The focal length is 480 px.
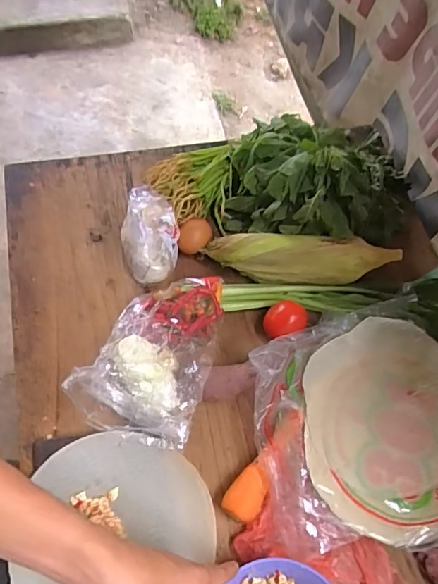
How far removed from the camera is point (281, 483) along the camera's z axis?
0.506 meters

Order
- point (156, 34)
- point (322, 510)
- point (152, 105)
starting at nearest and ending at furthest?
point (322, 510) < point (152, 105) < point (156, 34)

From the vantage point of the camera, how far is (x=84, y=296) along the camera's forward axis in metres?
0.624

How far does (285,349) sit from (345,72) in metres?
0.659

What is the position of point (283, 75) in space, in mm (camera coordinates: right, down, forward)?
(324, -1096, 2406)

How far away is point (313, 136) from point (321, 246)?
0.157 meters

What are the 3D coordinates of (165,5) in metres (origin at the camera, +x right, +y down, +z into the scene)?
(-0.267, -1.430, 2.375)

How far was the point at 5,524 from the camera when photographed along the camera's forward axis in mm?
314

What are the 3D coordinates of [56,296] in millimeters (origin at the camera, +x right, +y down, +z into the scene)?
(-212, 6, 620)

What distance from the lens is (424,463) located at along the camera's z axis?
578 millimetres

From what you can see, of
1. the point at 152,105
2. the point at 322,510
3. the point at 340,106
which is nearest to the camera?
the point at 322,510

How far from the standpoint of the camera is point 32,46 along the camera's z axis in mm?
2127

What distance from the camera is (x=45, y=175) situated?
0.711m

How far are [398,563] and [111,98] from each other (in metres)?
1.957

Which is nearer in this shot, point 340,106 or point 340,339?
point 340,339

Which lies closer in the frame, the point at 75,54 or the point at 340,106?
the point at 340,106

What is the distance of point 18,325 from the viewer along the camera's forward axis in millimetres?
602

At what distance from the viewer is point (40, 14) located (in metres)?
2.056

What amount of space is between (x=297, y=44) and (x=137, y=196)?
2.360ft

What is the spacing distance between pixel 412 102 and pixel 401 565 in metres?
0.665

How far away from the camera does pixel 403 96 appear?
31.44 inches

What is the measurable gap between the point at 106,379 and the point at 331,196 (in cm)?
37.5
